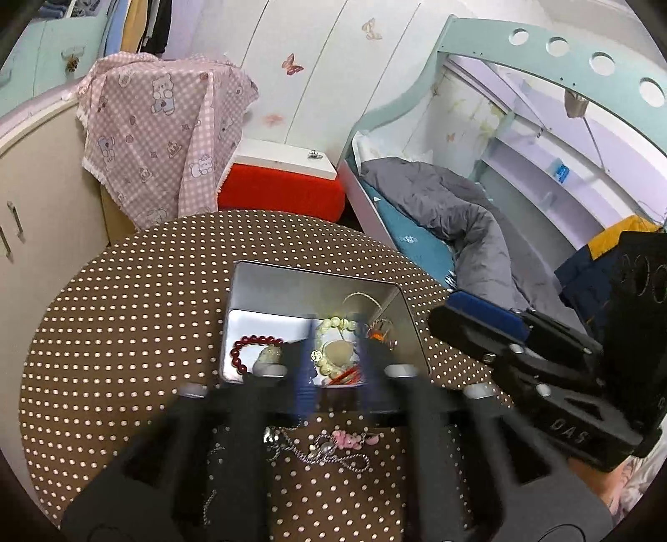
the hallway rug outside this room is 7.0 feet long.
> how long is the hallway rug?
the hallway rug is 7.0 feet long.
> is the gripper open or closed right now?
it looks open, with a gap between the jaws.
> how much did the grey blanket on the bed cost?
i can't tell its price from a photo.
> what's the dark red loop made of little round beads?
a beaded bracelet
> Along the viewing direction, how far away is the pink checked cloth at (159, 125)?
Depth: 0.571 metres.
